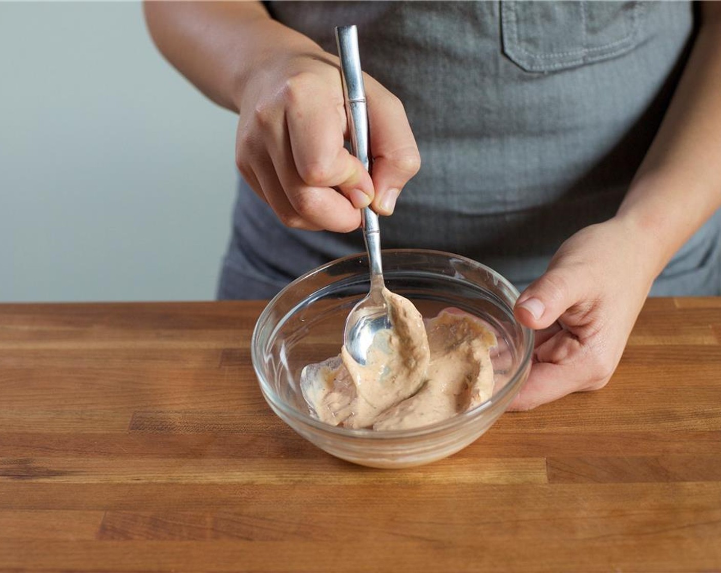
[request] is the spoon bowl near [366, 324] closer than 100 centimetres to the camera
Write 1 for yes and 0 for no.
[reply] 1
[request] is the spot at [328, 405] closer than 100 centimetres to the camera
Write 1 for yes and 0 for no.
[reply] 1
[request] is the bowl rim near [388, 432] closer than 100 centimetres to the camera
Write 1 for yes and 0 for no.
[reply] 1
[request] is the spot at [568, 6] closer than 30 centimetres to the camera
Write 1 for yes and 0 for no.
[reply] 0
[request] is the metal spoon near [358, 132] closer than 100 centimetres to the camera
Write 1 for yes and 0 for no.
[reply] 1
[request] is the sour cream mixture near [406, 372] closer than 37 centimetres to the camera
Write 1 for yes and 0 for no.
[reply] 0
